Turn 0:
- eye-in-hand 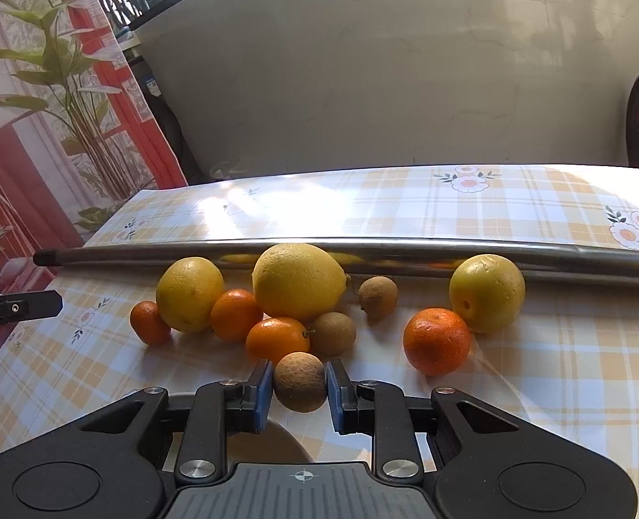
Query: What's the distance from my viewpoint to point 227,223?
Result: Along the camera's viewing axis, point 227,223 is 0.396 metres out.
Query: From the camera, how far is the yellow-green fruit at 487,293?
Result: The scene depth at the yellow-green fruit at 487,293 is 0.176 metres.
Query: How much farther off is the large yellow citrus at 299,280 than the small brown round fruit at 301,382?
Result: The range offset of the large yellow citrus at 299,280 beyond the small brown round fruit at 301,382 is 0.094 metres.
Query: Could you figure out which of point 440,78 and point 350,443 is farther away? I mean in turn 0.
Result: Between point 440,78 and point 350,443, the one lying at greater depth is point 440,78.
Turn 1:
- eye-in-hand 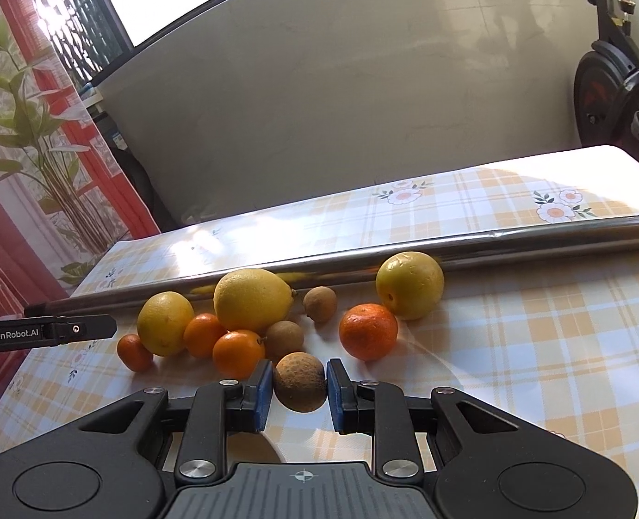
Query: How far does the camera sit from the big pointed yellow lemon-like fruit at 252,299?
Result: The photo places the big pointed yellow lemon-like fruit at 252,299 at a depth of 0.254 metres.
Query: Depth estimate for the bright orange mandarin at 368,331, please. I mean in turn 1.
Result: The bright orange mandarin at 368,331 is at a depth of 0.210 metres.
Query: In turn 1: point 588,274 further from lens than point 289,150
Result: Nope.
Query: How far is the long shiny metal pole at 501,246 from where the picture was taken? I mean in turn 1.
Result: In camera coordinates, the long shiny metal pole at 501,246 has a depth of 0.236 metres.
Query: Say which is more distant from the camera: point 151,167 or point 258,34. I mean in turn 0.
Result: Looking at point 151,167 and point 258,34, the one further back is point 258,34.
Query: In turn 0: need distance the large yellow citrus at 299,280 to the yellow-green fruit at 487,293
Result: The Euclidean distance from the large yellow citrus at 299,280 to the yellow-green fruit at 487,293 measures 0.112 metres.
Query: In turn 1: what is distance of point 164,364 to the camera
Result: Point 164,364 has a depth from the camera of 0.293 metres.
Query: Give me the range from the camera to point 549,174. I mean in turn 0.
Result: Point 549,174 lies at roughly 0.310 metres from the camera.
